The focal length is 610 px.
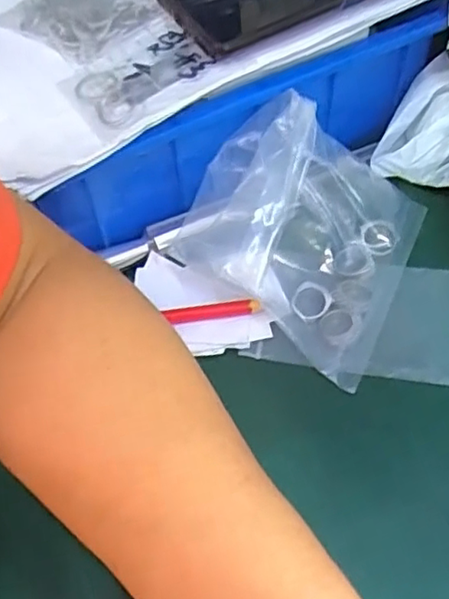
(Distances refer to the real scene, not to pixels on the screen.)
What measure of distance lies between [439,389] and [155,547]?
19.6 cm

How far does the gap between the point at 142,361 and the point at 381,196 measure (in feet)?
0.839

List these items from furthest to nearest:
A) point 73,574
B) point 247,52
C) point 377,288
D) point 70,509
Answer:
point 377,288
point 247,52
point 73,574
point 70,509

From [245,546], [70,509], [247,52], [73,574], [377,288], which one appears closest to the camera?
[245,546]

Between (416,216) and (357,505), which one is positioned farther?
(416,216)

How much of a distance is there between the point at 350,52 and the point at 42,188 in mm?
194

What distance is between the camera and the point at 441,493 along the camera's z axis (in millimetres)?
298

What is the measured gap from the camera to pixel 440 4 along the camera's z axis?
1.205ft

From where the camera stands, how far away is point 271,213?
31.4 centimetres

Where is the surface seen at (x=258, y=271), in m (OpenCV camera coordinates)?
(0.019, -0.015, 0.333)

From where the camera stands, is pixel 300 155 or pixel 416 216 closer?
pixel 300 155

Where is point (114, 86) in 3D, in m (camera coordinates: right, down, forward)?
(-0.057, -0.110, 0.327)

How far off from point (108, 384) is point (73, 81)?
7.57 inches

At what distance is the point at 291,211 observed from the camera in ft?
1.072

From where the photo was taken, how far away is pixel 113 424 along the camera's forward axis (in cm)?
20.9

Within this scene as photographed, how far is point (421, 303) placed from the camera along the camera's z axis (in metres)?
0.359

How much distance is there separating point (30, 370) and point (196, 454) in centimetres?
6.6

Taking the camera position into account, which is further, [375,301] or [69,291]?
[375,301]

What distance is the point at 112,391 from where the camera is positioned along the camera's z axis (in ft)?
0.700

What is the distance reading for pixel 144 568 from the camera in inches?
7.90

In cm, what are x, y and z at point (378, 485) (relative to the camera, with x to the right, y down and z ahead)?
(7.9, 9.6, 30.5)

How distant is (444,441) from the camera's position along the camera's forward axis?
31.2cm

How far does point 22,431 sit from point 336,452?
168mm
